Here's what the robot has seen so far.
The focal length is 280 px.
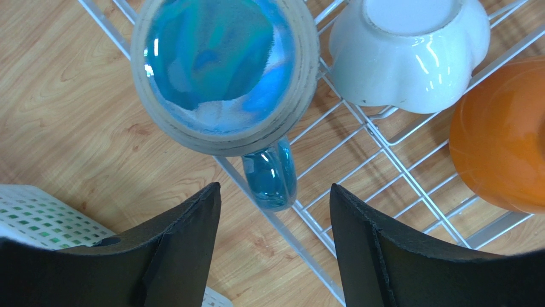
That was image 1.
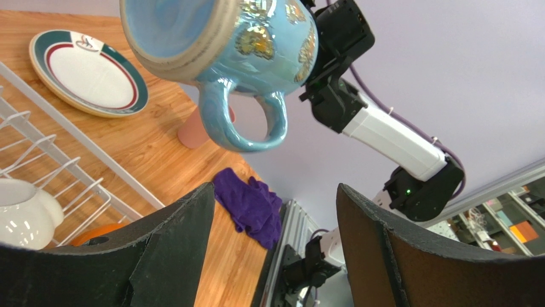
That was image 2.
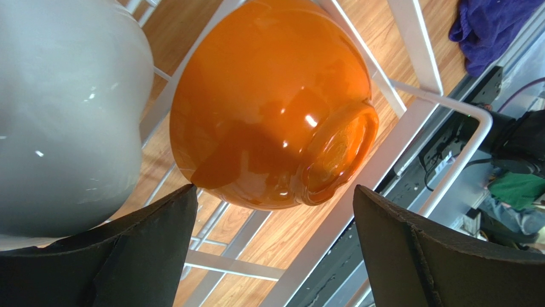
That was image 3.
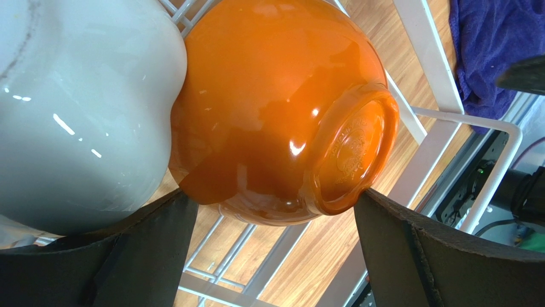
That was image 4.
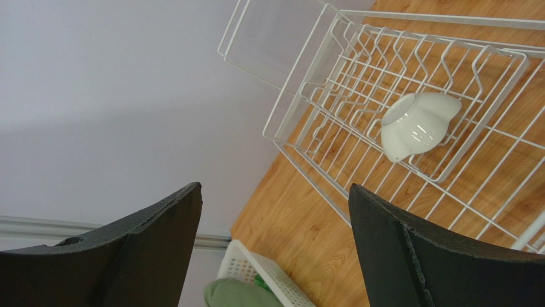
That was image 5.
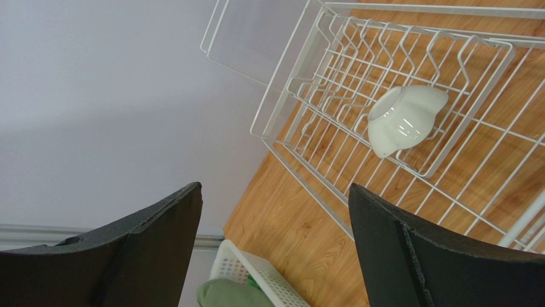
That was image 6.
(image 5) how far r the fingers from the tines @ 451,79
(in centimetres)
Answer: 36.3 centimetres.
